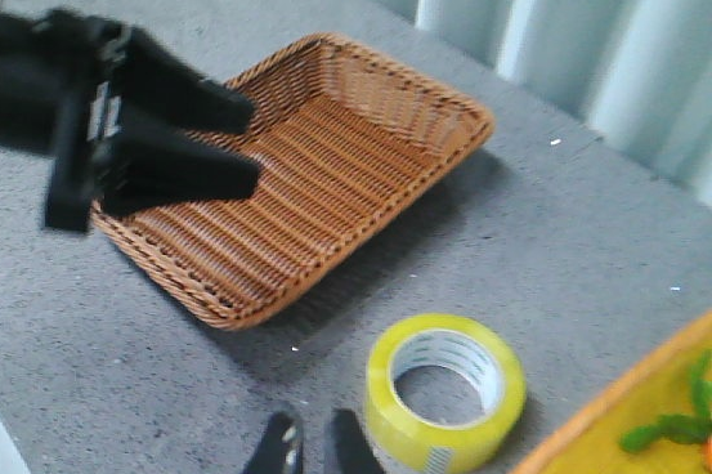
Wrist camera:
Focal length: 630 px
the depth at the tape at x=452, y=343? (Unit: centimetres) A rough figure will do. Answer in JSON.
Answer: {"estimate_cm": 48}
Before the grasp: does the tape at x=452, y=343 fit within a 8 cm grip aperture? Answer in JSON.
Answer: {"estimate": false}
